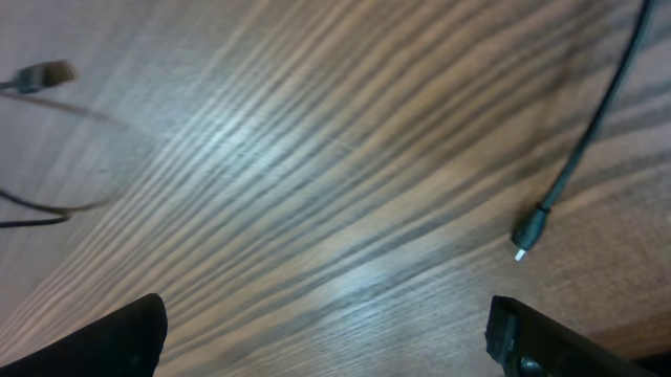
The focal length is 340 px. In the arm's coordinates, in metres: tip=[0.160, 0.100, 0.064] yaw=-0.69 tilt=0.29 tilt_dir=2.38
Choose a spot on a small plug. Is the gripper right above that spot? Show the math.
Small plug: at (40, 76)
Where the gripper would land: (380, 198)
Gap right in the picture ≈ -0.210 m
Gap up in the picture ≈ 0.050 m
Picture right, in the arm's axes = (cos(yaw), sin(yaw)) = (cos(-0.69), sin(-0.69)) = (0.771, -0.637)
Picture up, in the arm's axes = (-sin(yaw), cos(yaw)) = (0.637, 0.771)
Move = gap right × picture right + gap up × picture up = -0.210 × (0.771, -0.637) + 0.050 × (0.637, 0.771) = (-0.130, 0.172) m
Goal = tip + move = (0.160, 0.100) + (-0.130, 0.172) = (0.030, 0.272) m
Distance to move = √((-0.130)² + 0.172²) = 0.216 m
Lined up (within 0.02 m)? 0.216 ≥ 0.02, so no
